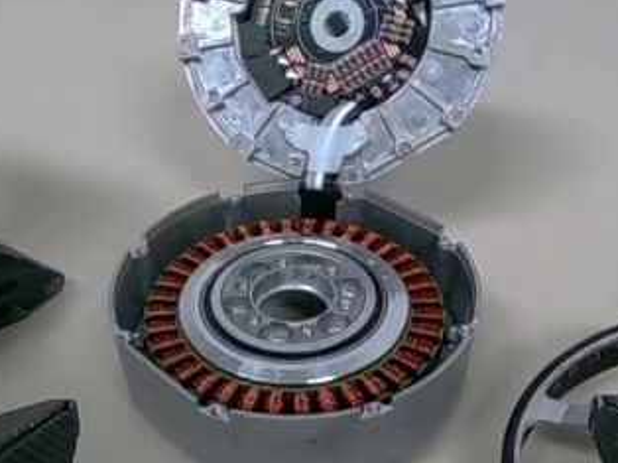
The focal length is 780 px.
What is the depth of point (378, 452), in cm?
17.6
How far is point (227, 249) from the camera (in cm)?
21.4
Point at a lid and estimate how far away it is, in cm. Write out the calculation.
Position in the image: (339, 38)
Opposite edges: (180, 26), (502, 26)
Apparent size = 502 - 180 = 322 px
Actual size ≈ 9.1 cm
Distance = focal length · actual size / apparent size = 780 · 9.1 / 322 = 22.0 cm
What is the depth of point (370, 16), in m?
0.221
